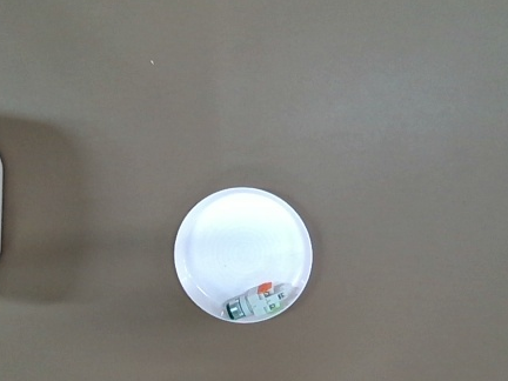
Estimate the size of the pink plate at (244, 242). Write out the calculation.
Physical size ≈ 18.4 cm
Opposite edges: (174, 255), (312, 255)
Size in pixels = 312 - 174 = 138 px
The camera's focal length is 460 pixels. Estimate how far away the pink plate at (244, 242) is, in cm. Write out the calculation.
Depth = focal length · physical size / size in pixels = 460 · 18.4 / 138 = 61.3 cm
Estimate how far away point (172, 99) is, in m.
0.597
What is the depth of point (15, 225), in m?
0.630
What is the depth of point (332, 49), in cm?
58.1
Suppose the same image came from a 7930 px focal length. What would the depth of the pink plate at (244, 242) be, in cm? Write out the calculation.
Depth = focal length · physical size / size in pixels = 7930 · 18.4 / 138 = 1057.3 cm
